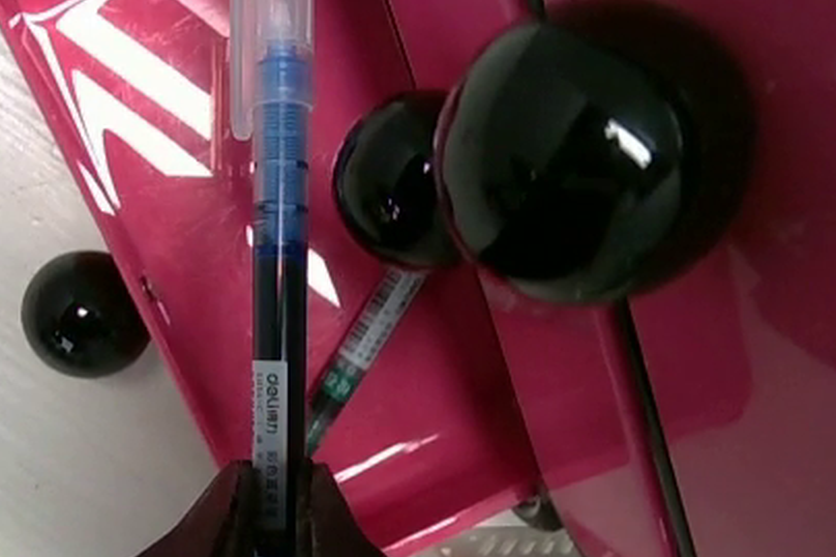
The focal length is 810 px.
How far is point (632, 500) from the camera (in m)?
0.136
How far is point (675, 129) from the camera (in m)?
0.072
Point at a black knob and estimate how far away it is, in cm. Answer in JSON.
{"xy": [85, 326], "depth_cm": 18.7}
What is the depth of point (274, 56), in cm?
14.1
